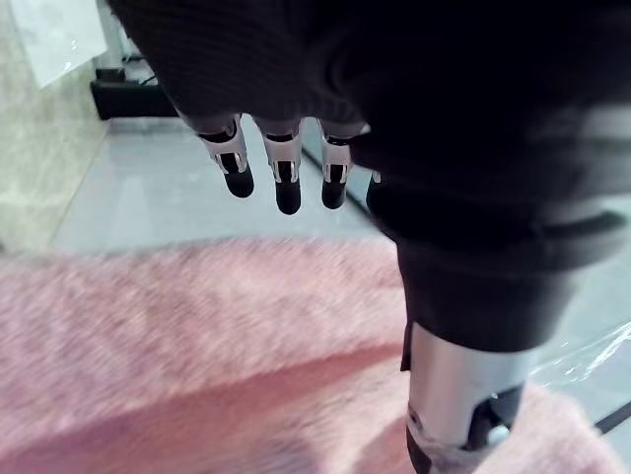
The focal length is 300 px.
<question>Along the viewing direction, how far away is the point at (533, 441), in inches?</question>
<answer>5.5</answer>
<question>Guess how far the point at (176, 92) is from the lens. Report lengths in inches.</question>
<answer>3.2</answer>
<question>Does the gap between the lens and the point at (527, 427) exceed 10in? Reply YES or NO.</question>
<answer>NO</answer>
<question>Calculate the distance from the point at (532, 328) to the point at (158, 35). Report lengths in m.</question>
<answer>0.101</answer>
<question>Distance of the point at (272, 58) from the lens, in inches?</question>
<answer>2.5</answer>
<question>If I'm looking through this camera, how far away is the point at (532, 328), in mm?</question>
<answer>60</answer>
